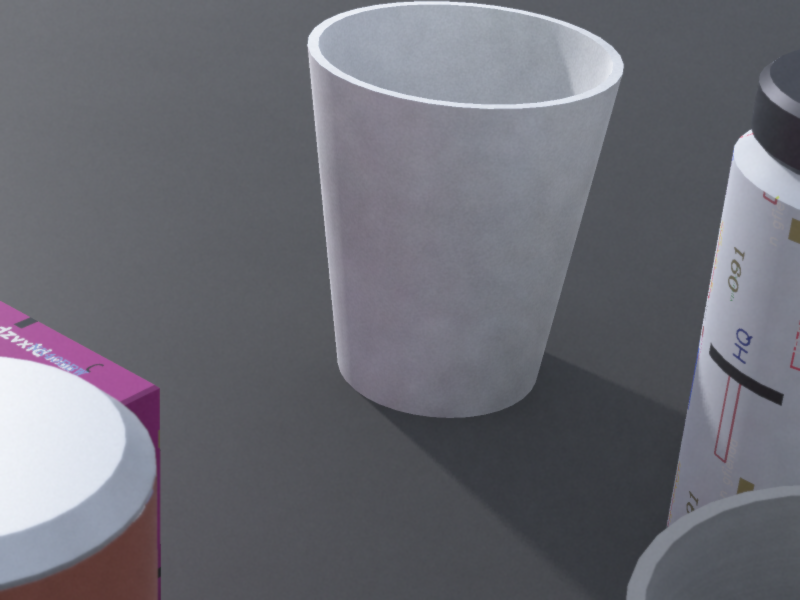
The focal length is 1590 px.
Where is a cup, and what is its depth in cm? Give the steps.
Location: (453, 192)
Opposite edges: (319, 170), (574, 242)
Span in pixels = sqrt((574 - 319)**2 + (242 - 170)**2) = 265 px
Real span ~ 7.7 cm
Distance from the camera = focal length * real span / span in pixels = 1590 * 7.7 / 265 = 46.2 cm
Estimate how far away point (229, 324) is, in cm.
51.6
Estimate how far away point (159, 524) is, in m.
0.352
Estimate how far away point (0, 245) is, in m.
0.555
